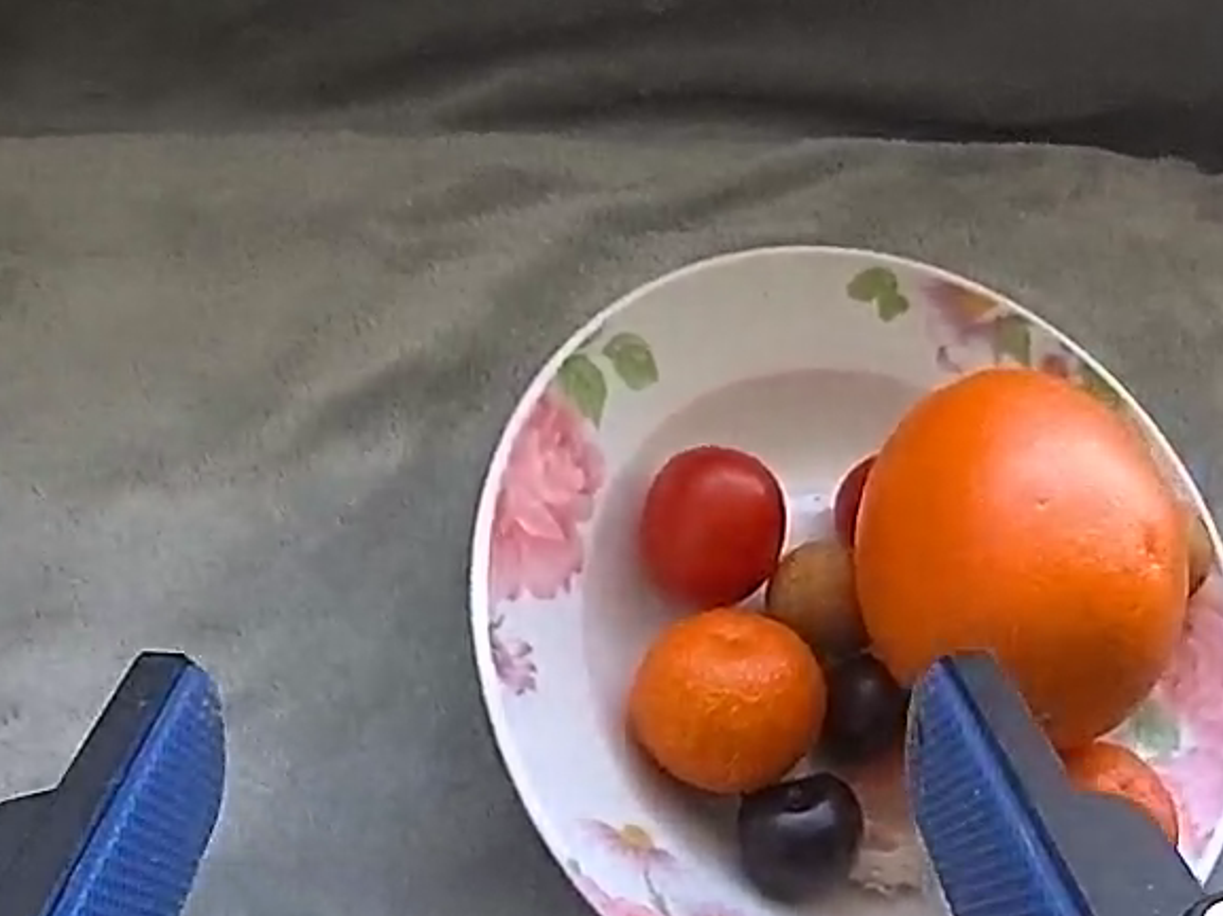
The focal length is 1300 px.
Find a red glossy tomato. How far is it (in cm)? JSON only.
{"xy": [715, 518], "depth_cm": 26.0}
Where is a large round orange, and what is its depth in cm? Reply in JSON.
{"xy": [1020, 529], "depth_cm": 21.5}
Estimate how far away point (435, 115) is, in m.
0.36
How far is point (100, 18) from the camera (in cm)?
32.2
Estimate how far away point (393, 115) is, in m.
0.35
